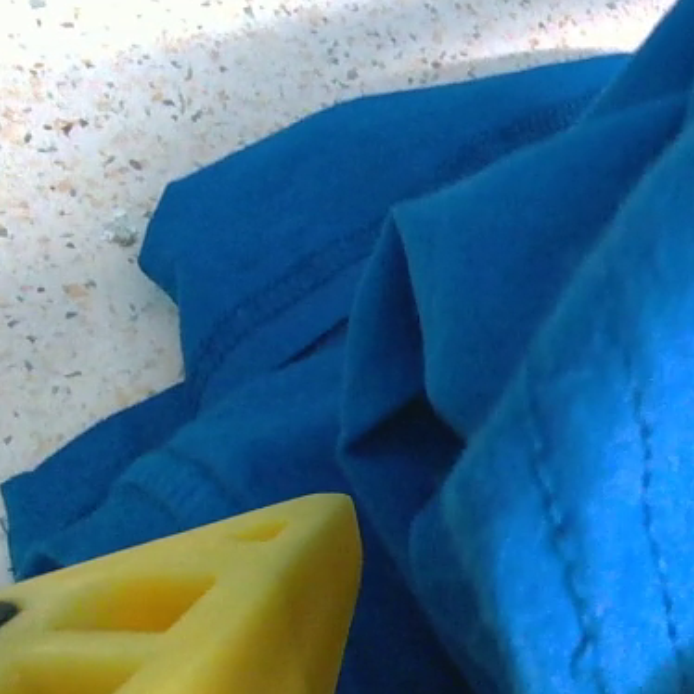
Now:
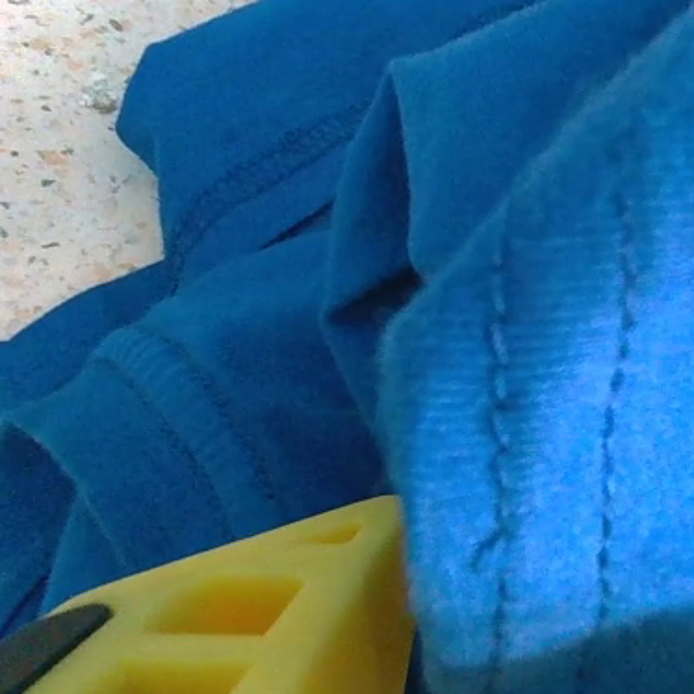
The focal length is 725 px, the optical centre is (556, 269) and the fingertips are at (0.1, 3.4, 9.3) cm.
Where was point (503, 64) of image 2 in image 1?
[500, 209]
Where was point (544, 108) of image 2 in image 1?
[541, 248]
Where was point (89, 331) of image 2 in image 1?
[112, 456]
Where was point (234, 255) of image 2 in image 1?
[253, 376]
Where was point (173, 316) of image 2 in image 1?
[198, 438]
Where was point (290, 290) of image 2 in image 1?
[308, 409]
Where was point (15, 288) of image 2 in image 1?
[39, 418]
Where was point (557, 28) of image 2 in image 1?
[545, 173]
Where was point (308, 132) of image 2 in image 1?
[320, 255]
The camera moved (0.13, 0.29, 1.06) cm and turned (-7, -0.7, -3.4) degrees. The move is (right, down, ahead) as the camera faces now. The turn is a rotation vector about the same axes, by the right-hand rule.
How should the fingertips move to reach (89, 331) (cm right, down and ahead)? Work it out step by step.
Same point in image 1: (112, 456)
Lens distortion: small
With the camera's turn undone = (112, 456) rotated by (7, 0.7, 3.4) degrees = (126, 338)
Shift in x = 126 - 89 = 37 px
Pixels from centre = 126 - 556 = -430 px
Depth = (focal length · move right - pixels from centre · move ahead) / shift = (725 · 0.13 - (-430) · 1.06) / 37 = (94.25 - (-455.8)) / 37 = 550.05 / 37 = 14.9 cm
Right of the camera = (x - centre x) · depth / focal length = (89 - 556) · 14.9 / 725 = -9.6 cm
Down from the camera = (y - centre y) · depth / focal length = (331 - 269) · 14.9 / 725 = 1.3 cm
From the fingertips = (right, down, depth) - fingertips = (-9.6, 1.3, 14.9) - (0.1, 3.4, 9.3) = (-9.7, -2.1, 5.6) cm
Would the fingertips close on that exact spot? no
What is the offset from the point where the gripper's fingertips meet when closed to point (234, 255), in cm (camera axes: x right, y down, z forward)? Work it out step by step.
Same point in image 1: (253, 376)
Lens distortion: small
With the camera's turn undone = (253, 376) rotated by (7, 0.7, 3.4) degrees = (263, 269)
Shift in x = 263 - 234 = 29 px
Pixels from centre = 263 - 556 = -293 px
Depth = (focal length · move right - pixels from centre · move ahead) / shift = (725 · 0.13 - (-293) · 1.06) / 29 = (94.25 - (-310.58)) / 29 = 404.83 / 29 = 14.0 cm
Right of the camera = (x - centre x) · depth / focal length = (234 - 556) · 14.0 / 725 = -6.2 cm
Down from the camera = (y - centre y) · depth / focal length = (255 - 269) · 14.0 / 725 = -0.3 cm
From the fingertips = (right, down, depth) - fingertips = (-6.2, -0.3, 14.0) - (0.1, 3.4, 9.3) = (-6.3, -3.7, 4.7) cm
Would the fingertips close on that exact spot? no
